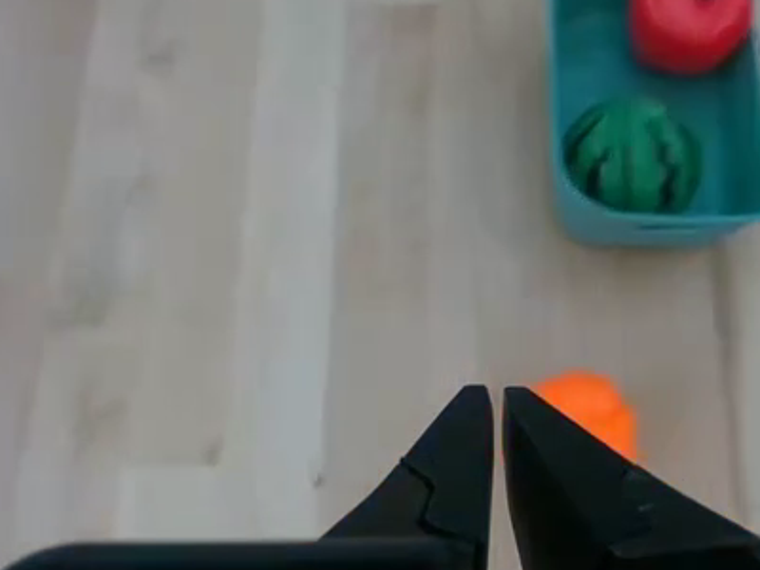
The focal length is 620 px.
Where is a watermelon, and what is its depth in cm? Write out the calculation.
Position in the image: (631, 147)
Opposite edges: (564, 151), (701, 157)
Size in the image = √((701 - 564)² + (157 - 151)²) = 137 px
Real size ≈ 5.7 cm
Depth = focal length · real size / size in the image = 620 · 5.7 / 137 = 25.8 cm
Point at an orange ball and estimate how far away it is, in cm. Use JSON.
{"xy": [580, 392], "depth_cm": 25.2}
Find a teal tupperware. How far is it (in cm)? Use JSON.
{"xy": [749, 190], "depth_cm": 28.4}
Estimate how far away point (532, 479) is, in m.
0.08
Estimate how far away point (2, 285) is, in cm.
30.4
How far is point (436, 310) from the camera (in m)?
0.30
